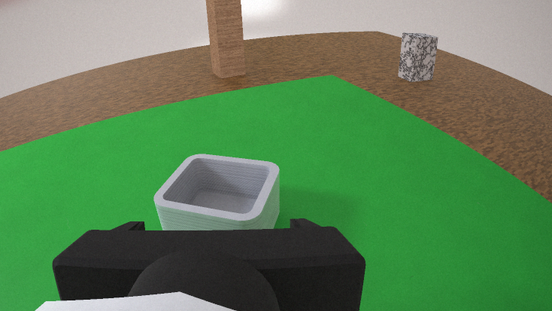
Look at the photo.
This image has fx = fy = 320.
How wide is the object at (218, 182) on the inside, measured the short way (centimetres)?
7.0
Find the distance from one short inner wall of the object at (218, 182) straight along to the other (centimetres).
8.0
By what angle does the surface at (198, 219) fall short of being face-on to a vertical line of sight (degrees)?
90
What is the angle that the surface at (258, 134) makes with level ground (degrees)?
0
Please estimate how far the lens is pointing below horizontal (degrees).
30
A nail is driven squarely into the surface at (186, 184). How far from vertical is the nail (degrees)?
90
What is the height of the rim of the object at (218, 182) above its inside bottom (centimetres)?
4.2
